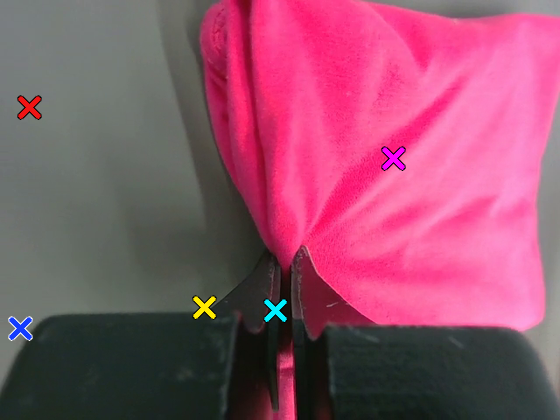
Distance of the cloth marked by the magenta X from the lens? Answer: Looks like 157 millimetres.
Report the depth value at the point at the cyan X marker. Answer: Close to 82 millimetres.
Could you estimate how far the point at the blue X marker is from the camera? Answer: 105 millimetres, roughly.
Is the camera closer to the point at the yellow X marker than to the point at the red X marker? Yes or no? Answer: no
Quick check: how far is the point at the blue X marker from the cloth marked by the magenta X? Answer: They're about 154 millimetres apart.
